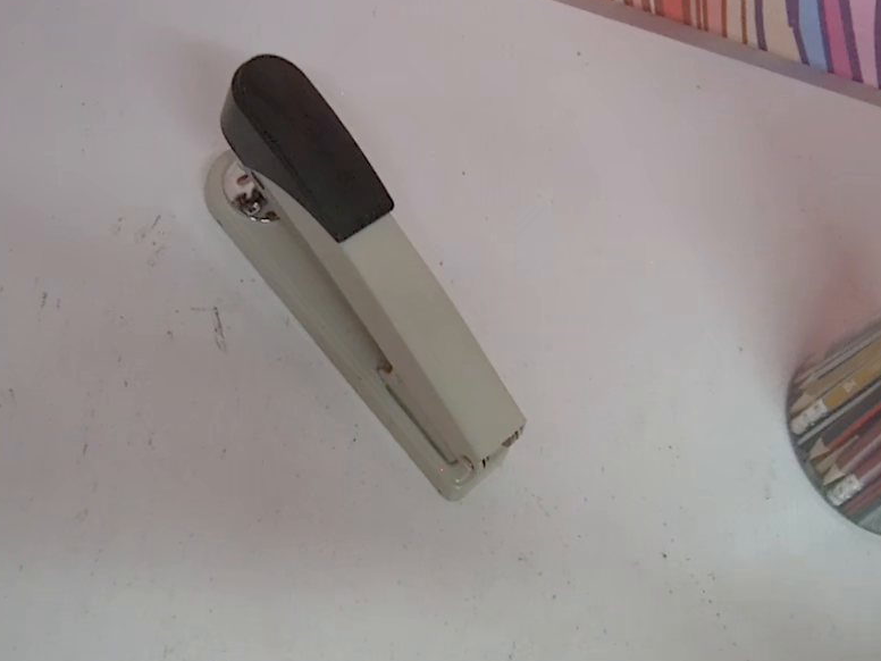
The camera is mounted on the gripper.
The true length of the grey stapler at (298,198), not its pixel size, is 139mm.
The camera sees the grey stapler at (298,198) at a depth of 242mm.
